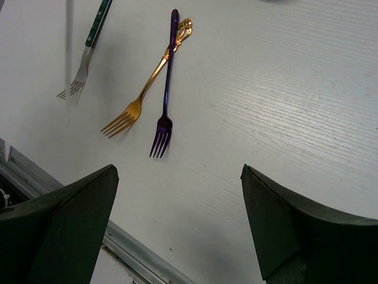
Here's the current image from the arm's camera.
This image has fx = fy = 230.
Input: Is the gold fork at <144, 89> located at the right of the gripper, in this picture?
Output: Nope
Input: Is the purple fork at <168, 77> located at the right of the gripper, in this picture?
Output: Nope
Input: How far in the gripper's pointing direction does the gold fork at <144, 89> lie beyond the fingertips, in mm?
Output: 197 mm in the pointing direction.
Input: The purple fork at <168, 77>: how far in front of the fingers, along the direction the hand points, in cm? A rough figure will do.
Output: The purple fork at <168, 77> is 20 cm ahead.
